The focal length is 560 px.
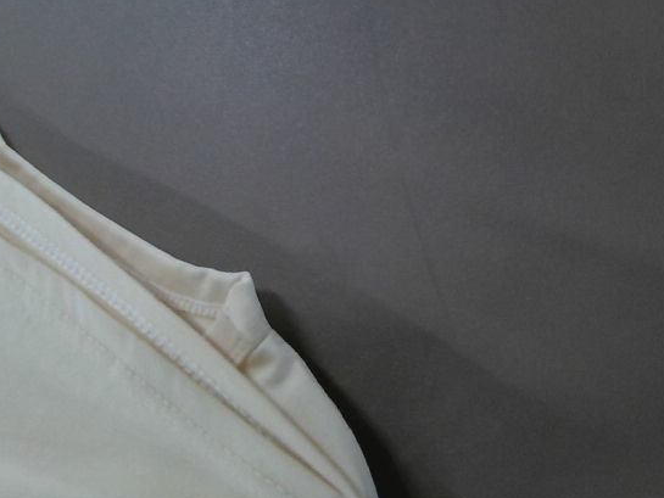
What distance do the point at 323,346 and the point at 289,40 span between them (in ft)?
0.350

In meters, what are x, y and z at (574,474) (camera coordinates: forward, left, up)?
(0.159, -0.067, -0.062)

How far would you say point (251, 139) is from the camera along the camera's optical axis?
199mm

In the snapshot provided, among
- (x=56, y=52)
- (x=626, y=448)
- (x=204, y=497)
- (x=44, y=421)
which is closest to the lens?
(x=626, y=448)

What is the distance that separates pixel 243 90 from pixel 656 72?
0.130 m

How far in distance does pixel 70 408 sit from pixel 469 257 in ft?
0.489

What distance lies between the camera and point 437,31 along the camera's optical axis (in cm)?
18.1

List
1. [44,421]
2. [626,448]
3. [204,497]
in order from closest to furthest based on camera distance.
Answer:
[626,448], [204,497], [44,421]

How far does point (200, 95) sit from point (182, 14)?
35mm

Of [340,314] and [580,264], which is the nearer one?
[580,264]

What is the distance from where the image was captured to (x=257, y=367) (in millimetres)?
180

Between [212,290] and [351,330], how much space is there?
5.0cm

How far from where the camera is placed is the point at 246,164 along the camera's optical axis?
0.199m

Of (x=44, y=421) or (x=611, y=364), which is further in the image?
(x=44, y=421)

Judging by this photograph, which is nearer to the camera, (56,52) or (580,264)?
(580,264)

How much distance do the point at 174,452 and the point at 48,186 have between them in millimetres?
119

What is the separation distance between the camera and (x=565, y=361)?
0.162m

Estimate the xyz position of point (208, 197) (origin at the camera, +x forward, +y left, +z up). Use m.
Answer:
(0.202, 0.045, 0.019)

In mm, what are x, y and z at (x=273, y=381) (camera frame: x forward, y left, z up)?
(177, 18, -42)

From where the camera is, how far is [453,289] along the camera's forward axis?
0.566 feet

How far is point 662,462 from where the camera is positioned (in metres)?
0.152

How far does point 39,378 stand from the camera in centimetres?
20.6

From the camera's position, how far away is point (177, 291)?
19.8 cm
